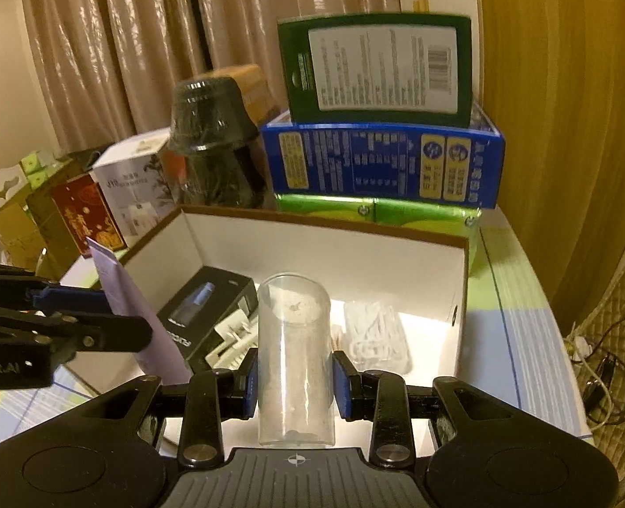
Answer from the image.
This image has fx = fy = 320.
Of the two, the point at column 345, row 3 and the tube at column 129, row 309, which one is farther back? point at column 345, row 3
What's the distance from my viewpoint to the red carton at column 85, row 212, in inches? 18.8
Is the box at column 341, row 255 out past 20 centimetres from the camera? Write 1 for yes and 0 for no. 1
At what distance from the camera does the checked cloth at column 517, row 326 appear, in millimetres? 331
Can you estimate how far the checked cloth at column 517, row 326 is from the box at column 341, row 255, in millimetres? 230
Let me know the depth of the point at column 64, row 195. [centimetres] 44.8
